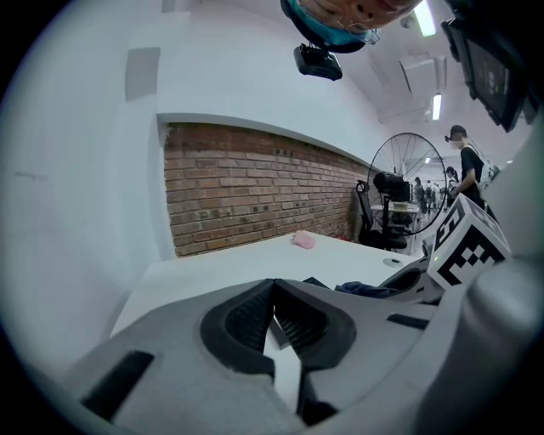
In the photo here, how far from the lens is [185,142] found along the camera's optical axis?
57.8 centimetres

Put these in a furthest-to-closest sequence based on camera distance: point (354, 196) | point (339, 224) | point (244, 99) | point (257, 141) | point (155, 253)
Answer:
point (354, 196), point (339, 224), point (257, 141), point (244, 99), point (155, 253)

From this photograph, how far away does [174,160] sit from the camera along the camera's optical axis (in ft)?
1.84

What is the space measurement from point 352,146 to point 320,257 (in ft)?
4.96

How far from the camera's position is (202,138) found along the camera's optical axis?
624mm

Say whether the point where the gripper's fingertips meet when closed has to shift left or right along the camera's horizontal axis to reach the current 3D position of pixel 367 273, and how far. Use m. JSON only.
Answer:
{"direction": "right", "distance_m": 0.244}

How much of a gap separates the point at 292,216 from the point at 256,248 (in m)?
0.54

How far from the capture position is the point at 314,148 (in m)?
1.11

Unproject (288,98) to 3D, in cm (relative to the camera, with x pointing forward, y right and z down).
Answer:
(73.5, 11.7, -86.1)

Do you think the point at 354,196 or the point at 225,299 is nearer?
the point at 225,299

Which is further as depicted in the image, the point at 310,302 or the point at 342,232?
the point at 342,232

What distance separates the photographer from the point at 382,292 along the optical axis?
0.14 m

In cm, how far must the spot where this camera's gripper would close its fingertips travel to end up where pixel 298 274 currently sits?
25.0

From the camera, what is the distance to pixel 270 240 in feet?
2.04

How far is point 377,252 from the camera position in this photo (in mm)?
377

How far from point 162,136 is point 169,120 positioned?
0.316ft

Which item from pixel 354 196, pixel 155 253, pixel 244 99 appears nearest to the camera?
pixel 155 253

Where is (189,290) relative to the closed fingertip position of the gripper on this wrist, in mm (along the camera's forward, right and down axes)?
(153, -217, 132)

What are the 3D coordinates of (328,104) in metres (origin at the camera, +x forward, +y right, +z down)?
(1.000, 0.573, -1.160)

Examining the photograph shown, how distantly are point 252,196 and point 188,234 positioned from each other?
44.9 centimetres

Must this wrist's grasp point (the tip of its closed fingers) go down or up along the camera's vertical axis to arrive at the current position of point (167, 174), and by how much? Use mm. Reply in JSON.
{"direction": "up", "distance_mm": 278}

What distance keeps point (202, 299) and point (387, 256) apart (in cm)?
51.6

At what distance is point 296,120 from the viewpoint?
2.570 feet

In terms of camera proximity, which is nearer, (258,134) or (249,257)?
(249,257)

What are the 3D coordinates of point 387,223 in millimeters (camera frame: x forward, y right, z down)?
(825, 914, 47)

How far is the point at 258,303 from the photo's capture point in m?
0.08

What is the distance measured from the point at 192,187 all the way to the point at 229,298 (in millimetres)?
720
